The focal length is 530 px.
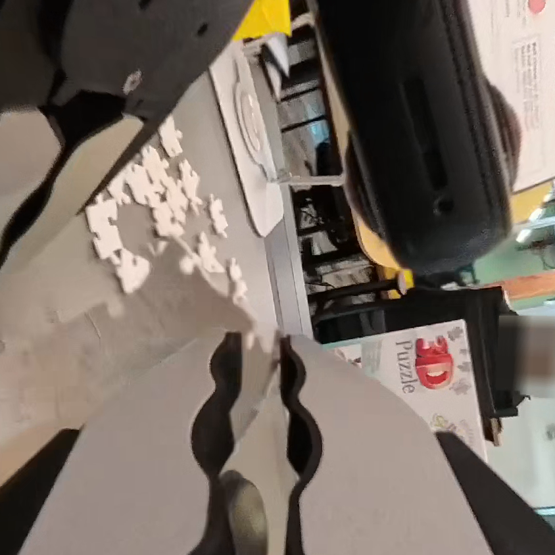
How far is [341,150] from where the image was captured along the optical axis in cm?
54.2

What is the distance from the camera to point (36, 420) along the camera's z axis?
0.200 meters

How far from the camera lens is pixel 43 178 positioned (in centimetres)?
14.3

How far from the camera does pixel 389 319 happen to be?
6.728 ft

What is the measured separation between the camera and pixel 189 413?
9.4 cm

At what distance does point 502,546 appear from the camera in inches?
2.69

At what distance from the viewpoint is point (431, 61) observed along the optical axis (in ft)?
0.326

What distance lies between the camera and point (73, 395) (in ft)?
0.747

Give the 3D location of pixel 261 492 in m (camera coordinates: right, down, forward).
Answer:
(-0.014, 0.189, 0.431)

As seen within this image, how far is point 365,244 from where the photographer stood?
1.854 feet
